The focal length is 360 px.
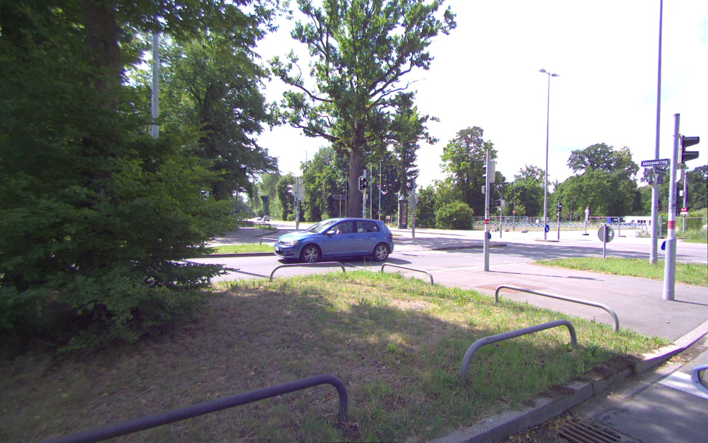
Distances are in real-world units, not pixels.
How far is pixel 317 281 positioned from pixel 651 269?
9.43m

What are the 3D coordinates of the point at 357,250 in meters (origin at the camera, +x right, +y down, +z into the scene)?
(0.04, 0.84, 12.25)

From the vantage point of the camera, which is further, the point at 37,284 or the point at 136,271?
the point at 136,271

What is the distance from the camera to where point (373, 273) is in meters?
8.44

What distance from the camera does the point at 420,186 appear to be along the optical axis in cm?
6086

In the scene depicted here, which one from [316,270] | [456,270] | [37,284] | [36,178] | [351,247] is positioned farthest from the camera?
[351,247]

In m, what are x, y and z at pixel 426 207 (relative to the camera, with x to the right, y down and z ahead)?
(11.41, -2.56, 59.09)

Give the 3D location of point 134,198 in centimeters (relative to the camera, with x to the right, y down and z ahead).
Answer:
(-219, -24, 357)

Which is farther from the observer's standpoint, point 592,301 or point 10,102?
point 592,301

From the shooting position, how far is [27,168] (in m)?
3.76

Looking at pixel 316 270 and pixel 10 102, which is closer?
pixel 10 102

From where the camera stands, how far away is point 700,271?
10.1 meters

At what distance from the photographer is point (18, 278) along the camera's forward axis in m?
3.16

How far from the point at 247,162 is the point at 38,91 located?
2751 centimetres

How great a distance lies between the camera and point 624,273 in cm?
979

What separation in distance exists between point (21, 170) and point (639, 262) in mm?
14658

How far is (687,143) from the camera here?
701 cm

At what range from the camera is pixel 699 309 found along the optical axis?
6.25m

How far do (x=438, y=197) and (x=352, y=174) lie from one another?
36622 mm

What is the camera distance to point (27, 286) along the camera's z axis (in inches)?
126

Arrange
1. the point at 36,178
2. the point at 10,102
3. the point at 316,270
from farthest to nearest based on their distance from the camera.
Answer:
the point at 316,270
the point at 36,178
the point at 10,102

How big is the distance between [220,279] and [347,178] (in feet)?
58.7

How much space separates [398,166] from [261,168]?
41661mm
